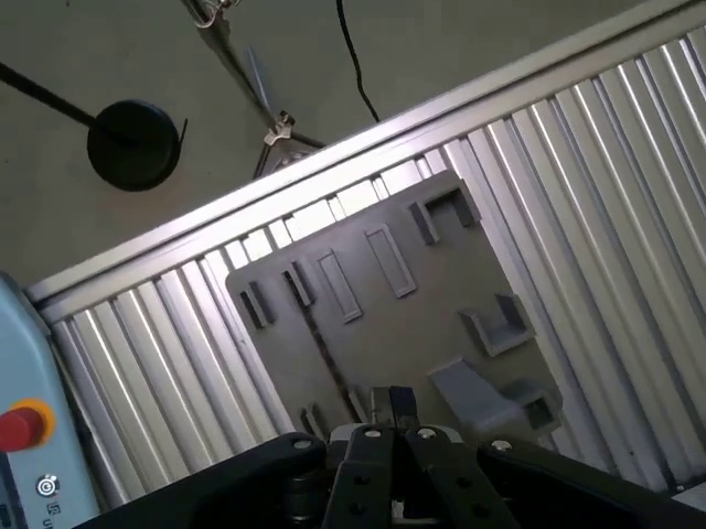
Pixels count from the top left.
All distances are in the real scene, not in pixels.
Distance, the spot at pixel <128, 20> to the spot at pixel <397, 348>?
Answer: around 49.3 in
how far away is the spot at pixel <348, 387> from the camera in this shot
Answer: around 13.7 in
Which is more close to camera, the spot at pixel <397, 348> or the spot at pixel <25, 22>?
Answer: the spot at pixel <397, 348>
